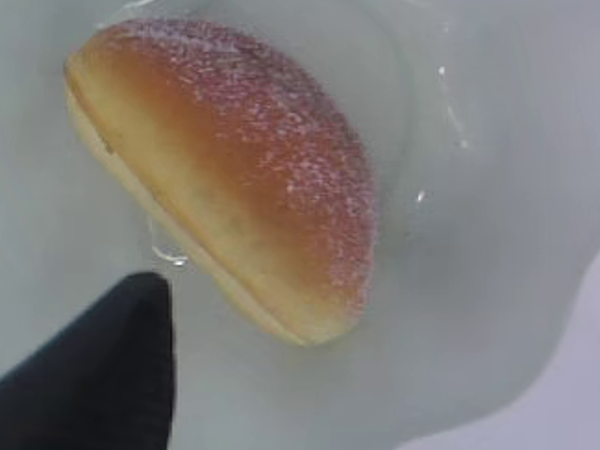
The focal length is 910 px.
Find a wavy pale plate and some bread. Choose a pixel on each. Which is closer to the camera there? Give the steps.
Wavy pale plate: pixel (521, 145), depth ≈ 30.3 cm
Bread: pixel (228, 171), depth ≈ 24.5 cm
Depths: 24.5 < 30.3
Closer to the camera: bread
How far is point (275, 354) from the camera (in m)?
0.296
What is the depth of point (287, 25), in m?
0.309
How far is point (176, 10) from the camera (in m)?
0.303
